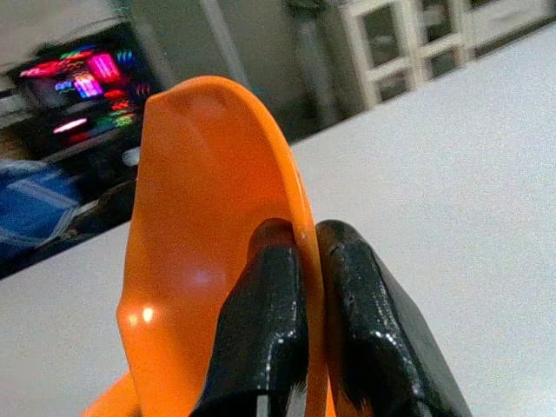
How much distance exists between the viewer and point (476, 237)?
0.293 metres

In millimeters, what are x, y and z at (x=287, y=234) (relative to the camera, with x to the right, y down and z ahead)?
(2, 7, 80)

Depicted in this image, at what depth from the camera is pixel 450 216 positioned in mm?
329

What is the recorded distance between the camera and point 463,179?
373 mm

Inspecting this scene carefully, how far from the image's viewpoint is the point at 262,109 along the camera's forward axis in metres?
0.096

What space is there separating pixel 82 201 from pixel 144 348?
2.676 ft

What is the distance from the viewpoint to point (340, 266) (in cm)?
7.1

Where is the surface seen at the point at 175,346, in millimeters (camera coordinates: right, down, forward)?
(-61, 81, 202)

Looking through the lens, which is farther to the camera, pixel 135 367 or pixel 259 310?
pixel 135 367

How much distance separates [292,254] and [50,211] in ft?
2.893

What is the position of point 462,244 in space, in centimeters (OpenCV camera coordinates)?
(15.2, 3.3, 29.2)

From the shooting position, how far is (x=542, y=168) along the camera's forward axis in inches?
13.37

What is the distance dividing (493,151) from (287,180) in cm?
40.0

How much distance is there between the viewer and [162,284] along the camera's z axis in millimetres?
210

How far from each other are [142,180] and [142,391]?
0.372ft

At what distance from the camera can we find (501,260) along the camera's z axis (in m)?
0.262

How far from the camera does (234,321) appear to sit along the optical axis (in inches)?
2.45

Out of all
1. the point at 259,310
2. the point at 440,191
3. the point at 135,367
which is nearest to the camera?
the point at 259,310

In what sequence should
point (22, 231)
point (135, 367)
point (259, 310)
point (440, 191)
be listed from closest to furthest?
point (259, 310), point (135, 367), point (440, 191), point (22, 231)

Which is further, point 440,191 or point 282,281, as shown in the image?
point 440,191

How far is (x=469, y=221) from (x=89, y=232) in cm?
81.8

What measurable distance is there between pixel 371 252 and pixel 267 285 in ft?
0.080

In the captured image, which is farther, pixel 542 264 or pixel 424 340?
pixel 542 264
